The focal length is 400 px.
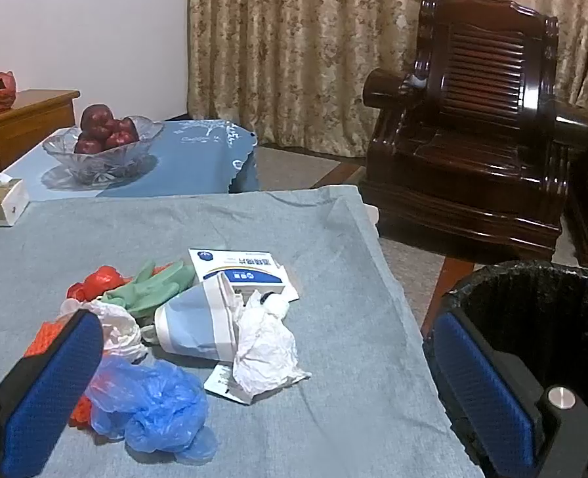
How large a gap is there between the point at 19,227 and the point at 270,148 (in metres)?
2.033

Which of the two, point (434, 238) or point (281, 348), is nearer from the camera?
point (281, 348)

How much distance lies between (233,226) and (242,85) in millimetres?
2103

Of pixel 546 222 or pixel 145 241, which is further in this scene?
pixel 546 222

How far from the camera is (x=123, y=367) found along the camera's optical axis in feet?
0.963

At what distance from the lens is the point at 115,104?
2.100m

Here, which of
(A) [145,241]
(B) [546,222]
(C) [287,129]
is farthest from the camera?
(C) [287,129]

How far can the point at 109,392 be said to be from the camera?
0.906ft

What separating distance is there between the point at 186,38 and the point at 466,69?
1.848 meters

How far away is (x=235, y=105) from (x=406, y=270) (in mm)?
1705

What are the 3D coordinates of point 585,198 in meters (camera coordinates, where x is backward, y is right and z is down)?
(-1.479, 1.325, -0.148)

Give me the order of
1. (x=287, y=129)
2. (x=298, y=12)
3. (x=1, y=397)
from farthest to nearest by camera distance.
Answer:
(x=287, y=129) → (x=298, y=12) → (x=1, y=397)

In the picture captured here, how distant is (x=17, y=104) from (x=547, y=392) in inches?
68.90

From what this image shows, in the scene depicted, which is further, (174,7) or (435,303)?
(174,7)

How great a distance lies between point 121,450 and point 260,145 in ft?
7.931

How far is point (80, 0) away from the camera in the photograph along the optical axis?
1620 mm

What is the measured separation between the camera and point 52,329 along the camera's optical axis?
1.097 feet

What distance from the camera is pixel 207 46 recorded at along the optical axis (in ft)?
8.033

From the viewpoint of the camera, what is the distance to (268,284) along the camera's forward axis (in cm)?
43.8

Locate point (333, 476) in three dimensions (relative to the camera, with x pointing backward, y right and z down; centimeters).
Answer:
(-27.9, 3.3, 18.8)

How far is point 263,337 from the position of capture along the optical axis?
13.85 inches

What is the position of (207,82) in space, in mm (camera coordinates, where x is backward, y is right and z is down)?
(-2563, -588, -1062)

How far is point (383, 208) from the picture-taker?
1.518 metres
